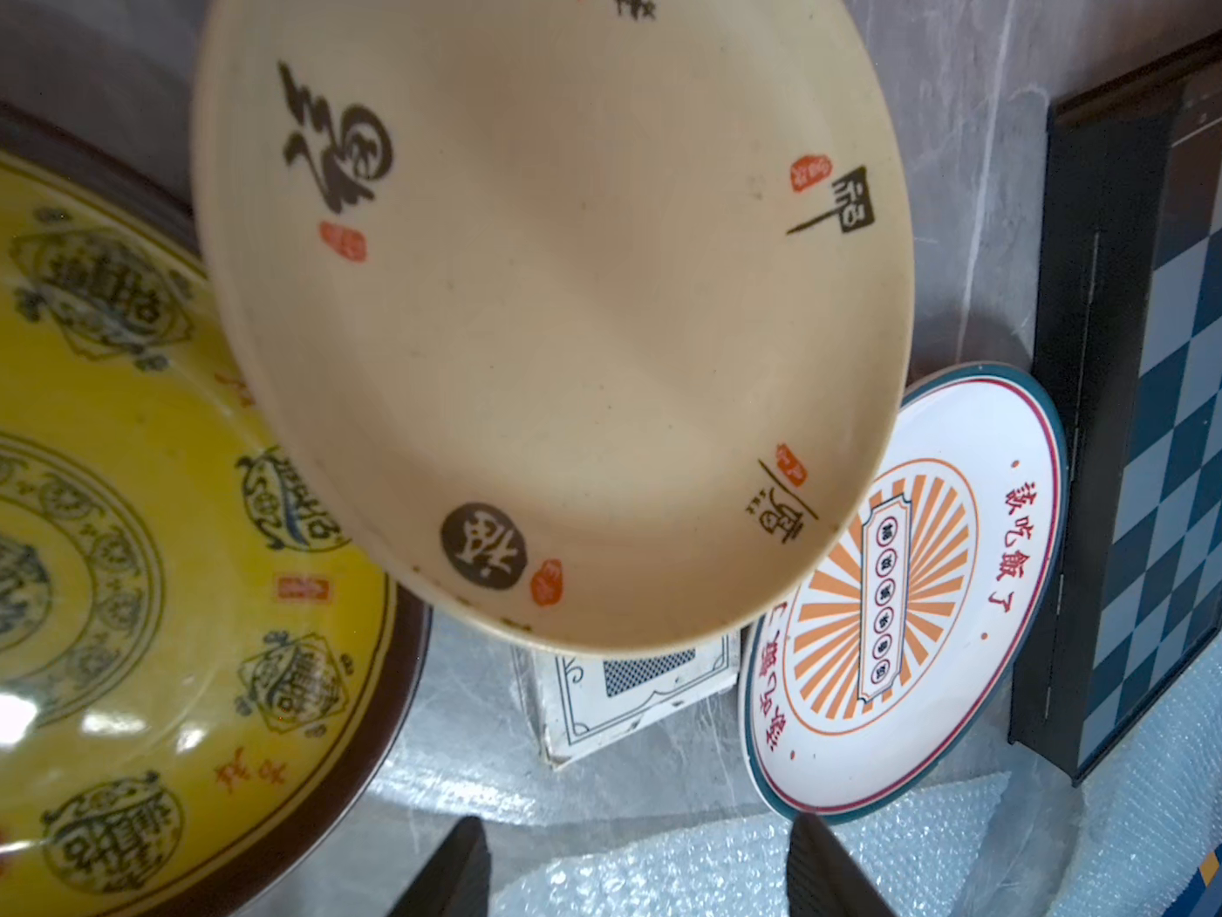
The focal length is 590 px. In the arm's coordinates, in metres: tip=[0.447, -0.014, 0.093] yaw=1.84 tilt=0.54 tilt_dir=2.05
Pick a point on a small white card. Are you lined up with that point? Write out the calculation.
Small white card: at (594, 700)
Going straight down, the gripper lands at: (525, 664)
Gap right in the picture ≈ 0.018 m
Gap up in the picture ≈ -0.015 m
Picture right, in the arm's axes = (cos(yaw), sin(yaw)) = (cos(1.84), sin(1.84)) = (-0.266, 0.964)
Picture up, in the arm's axes = (-sin(yaw), cos(yaw)) = (-0.964, -0.266)
Move = gap right · picture right + gap up · picture up = 0.018 · (-0.266, 0.964) + (-0.015) · (-0.964, -0.266) = (0.010, 0.021) m
Target = tip + move = (0.447, -0.014) + (0.010, 0.021) = (0.457, 0.007) m
Length of the move = √(0.010² + 0.021²) = 0.023 m
Lined up (within 0.02 m)? 0.023 ≥ 0.02, so no
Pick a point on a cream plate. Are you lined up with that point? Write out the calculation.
Cream plate: at (553, 223)
Going straight down, the gripper lands at: (525, 664)
Gap right in the picture ≈ 0.018 m
Gap up in the picture ≈ 0.092 m
Picture right, in the arm's axes = (cos(yaw), sin(yaw)) = (cos(1.84), sin(1.84)) = (-0.266, 0.964)
Picture up, in the arm's axes = (-sin(yaw), cos(yaw)) = (-0.964, -0.266)
Move = gap right · picture right + gap up · picture up = 0.018 · (-0.266, 0.964) + 0.092 · (-0.964, -0.266) = (-0.093, -0.007) m
Target = tip + move = (0.447, -0.014) + (-0.093, -0.007) = (0.354, -0.021) m
Length of the move = √((-0.093)² + (-0.007)²) = 0.093 m
Lined up (within 0.02 m)? 0.093 ≥ 0.02, so no
